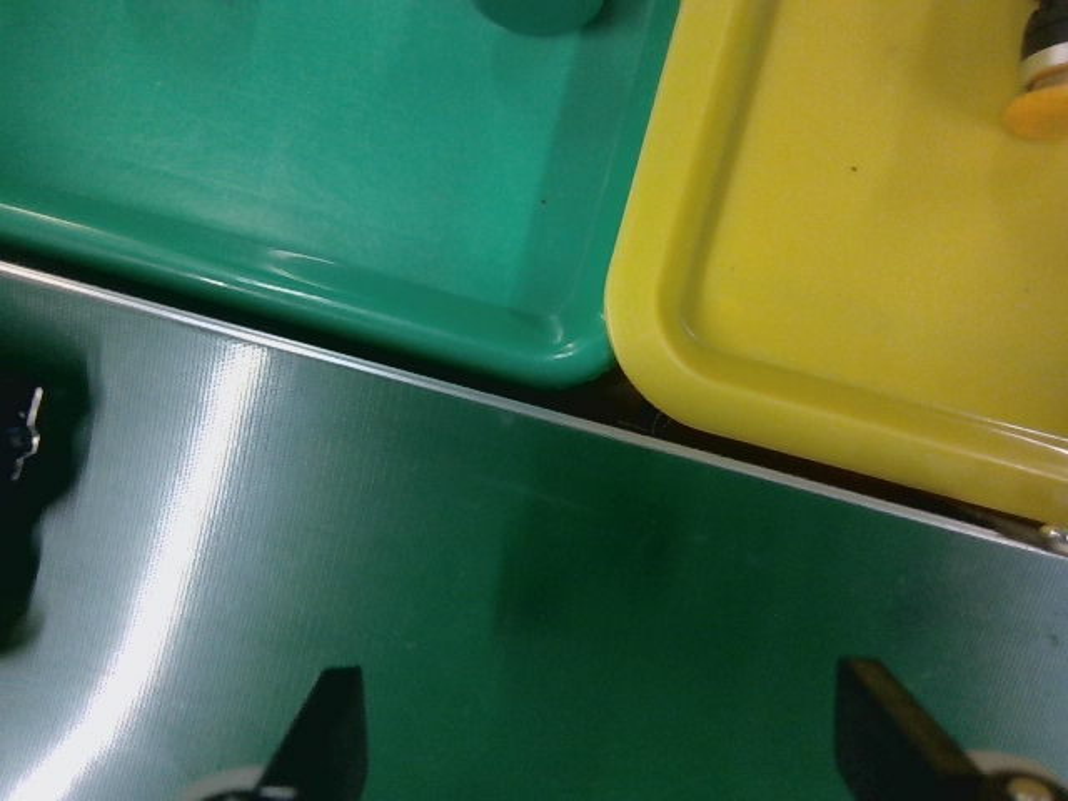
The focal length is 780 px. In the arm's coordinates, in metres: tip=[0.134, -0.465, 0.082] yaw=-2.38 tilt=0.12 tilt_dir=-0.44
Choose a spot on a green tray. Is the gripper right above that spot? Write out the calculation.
Green tray: pixel (394, 174)
Where the gripper would land: (592, 652)
Offset right in the picture ≈ -0.058 m
Offset up in the picture ≈ 0.129 m
Picture right, in the arm's axes = (cos(yaw), sin(yaw)) = (cos(-2.38), sin(-2.38)) = (-0.724, -0.690)
Picture up, in the arm's axes = (-sin(yaw), cos(yaw)) = (0.690, -0.724)
Move = offset right × picture right + offset up × picture up = -0.058 × (-0.724, -0.690) + 0.129 × (0.690, -0.724) = (0.131, -0.053) m
Target = tip + move = (0.134, -0.465) + (0.131, -0.053) = (0.265, -0.518) m
Distance to move = √(0.131² + (-0.053)²) = 0.141 m
Lined up (within 0.02 m)? 0.141 ≥ 0.02, so no
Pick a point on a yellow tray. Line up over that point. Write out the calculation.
Yellow tray: pixel (840, 276)
Where the gripper would land: (592, 652)
Offset right in the picture ≈ 0.078 m
Offset up in the picture ≈ 0.095 m
Picture right, in the arm's axes = (cos(yaw), sin(yaw)) = (cos(-2.38), sin(-2.38)) = (-0.724, -0.690)
Picture up, in the arm's axes = (-sin(yaw), cos(yaw)) = (0.690, -0.724)
Move = offset right × picture right + offset up × picture up = 0.078 × (-0.724, -0.690) + 0.095 × (0.690, -0.724) = (0.009, -0.123) m
Target = tip + move = (0.134, -0.465) + (0.009, -0.123) = (0.143, -0.588) m
Distance to move = √(0.009² + (-0.123)²) = 0.123 m
Lined up to begin with (within 0.02 m)? 0.123 ≥ 0.02, so no
